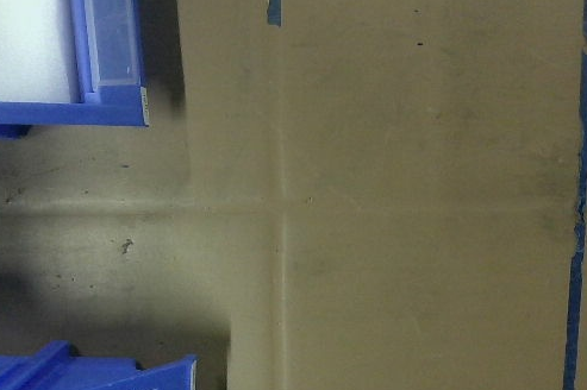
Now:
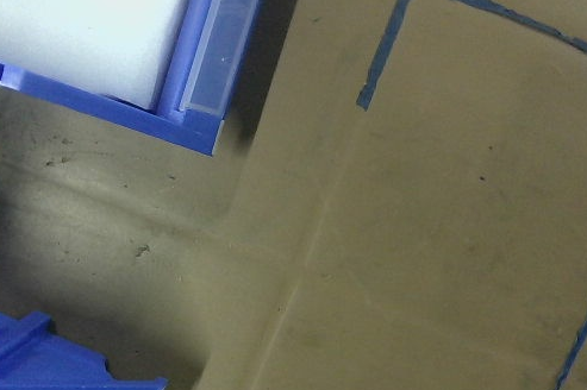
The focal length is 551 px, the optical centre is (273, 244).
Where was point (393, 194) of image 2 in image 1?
[340, 95]
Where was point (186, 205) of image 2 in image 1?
[149, 186]
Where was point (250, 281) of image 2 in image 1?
[239, 234]
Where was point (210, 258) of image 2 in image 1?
[192, 228]
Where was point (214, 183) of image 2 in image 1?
[167, 155]
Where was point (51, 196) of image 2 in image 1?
[23, 229]
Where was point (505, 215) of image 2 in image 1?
[458, 70]
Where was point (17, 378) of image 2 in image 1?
out of view
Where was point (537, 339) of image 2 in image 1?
[541, 178]
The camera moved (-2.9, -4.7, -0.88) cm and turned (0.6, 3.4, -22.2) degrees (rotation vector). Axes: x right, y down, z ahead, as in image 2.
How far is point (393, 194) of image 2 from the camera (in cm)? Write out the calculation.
Same point in image 1: (340, 95)
Lens distortion: small
With the camera's turn undone = (340, 95) rotated by (-0.6, -3.4, 22.2) degrees = (357, 132)
Shift in y = 132 - 194 = -62 px
Pixels from centre = 132 - 244 = -112 px
Depth = (focal length * move down - pixels from centre * move ahead) / shift = (551 * (-4.7) - (-112) * (-0.88)) / (-62) = (-2589.7 - 98.56) / (-62) = -2688.26 / (-62) = 43.4 cm
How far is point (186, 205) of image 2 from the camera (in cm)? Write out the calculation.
Same point in image 1: (149, 186)
Lens distortion: small
With the camera's turn undone = (149, 186) rotated by (-0.6, -3.4, 22.2) degrees = (146, 142)
Shift in y = 142 - 205 = -63 px
Pixels from centre = 142 - 244 = -102 px
Depth = (focal length * move down - pixels from centre * move ahead) / shift = (551 * (-4.7) - (-102) * (-0.88)) / (-63) = (-2589.7 - 89.76) / (-63) = -2679.46 / (-63) = 42.5 cm
